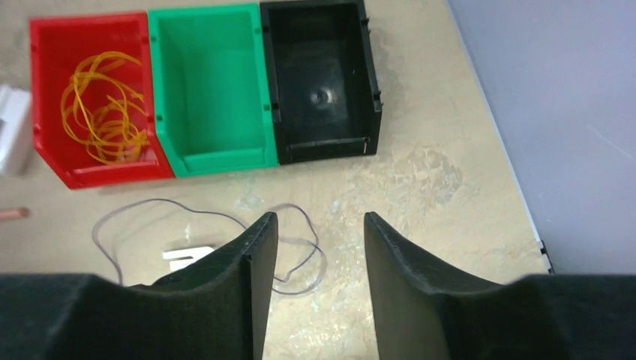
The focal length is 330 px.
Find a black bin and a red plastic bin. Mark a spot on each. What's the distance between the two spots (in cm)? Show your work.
Black bin: pixel (319, 58), depth ≈ 44.1 cm
Red plastic bin: pixel (69, 39), depth ≈ 35.8 cm
Gap in the image plane ≈ 27.7 cm
Depth gap = 44.1 − 35.8 = 8.3 cm
Straight-line distance = √(gap in the image plane² + depth gap²) = √(27.7² + 8.3²) = 28.9 cm
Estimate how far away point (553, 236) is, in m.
0.440
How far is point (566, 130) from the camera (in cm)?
37.8
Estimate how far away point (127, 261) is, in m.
0.396
